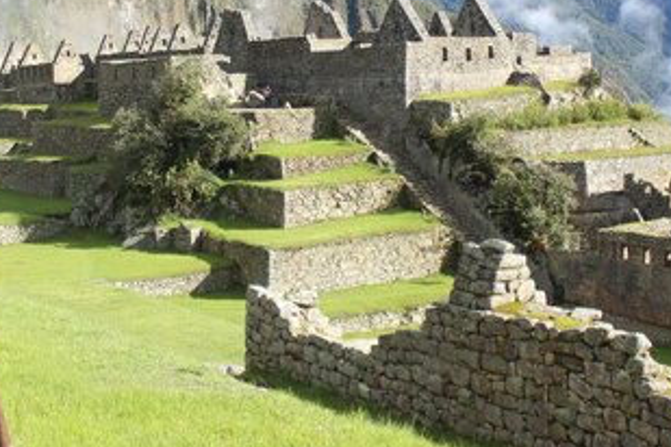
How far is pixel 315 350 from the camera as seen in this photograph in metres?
11.5

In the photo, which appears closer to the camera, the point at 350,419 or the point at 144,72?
the point at 350,419

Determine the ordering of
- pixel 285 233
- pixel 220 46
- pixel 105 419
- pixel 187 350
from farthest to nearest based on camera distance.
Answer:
pixel 220 46
pixel 285 233
pixel 187 350
pixel 105 419

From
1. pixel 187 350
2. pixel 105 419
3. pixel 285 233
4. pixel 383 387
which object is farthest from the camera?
pixel 285 233

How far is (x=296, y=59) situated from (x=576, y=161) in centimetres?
1015

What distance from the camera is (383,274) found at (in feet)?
81.7

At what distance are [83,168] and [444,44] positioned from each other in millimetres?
11556

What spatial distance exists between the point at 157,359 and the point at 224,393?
272 centimetres

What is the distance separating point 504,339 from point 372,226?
1651 centimetres

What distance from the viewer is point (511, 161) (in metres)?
26.6

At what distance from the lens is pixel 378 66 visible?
29.8 metres

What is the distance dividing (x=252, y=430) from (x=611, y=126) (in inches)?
924

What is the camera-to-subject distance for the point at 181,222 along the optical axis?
26.4 meters

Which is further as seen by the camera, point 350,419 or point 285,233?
point 285,233

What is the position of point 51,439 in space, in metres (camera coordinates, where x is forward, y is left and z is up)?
(7.56, 2.03, -1.53)

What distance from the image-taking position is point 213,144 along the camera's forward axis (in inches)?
1088

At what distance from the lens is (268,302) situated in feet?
40.1

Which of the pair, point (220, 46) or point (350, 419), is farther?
point (220, 46)

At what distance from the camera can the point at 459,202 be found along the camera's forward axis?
27.2 metres

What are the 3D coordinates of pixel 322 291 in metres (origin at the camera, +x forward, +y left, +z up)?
(23.46, 0.29, -1.52)

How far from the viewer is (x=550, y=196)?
25.6 meters

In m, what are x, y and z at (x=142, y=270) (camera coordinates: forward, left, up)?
(23.53, 4.34, -1.04)

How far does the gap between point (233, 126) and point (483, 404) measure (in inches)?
766
